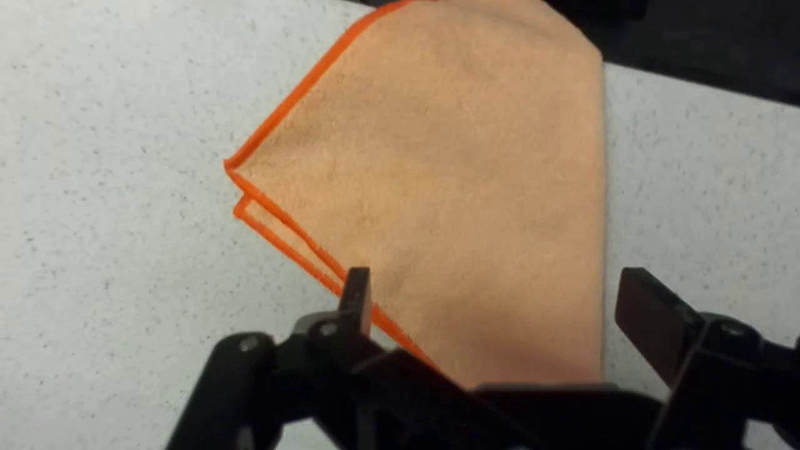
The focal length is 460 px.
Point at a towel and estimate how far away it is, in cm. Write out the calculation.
Pixel: (417, 170)
Opposite edges: (243, 193), (604, 193)
Span in pixels = 604 - 243 = 361 px
True span ≈ 18.9 cm
Distance = focal length * true span / span in pixels = 460 * 18.9 / 361 = 24.1 cm
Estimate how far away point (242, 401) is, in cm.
9.0
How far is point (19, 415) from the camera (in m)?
0.275
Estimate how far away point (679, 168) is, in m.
0.233
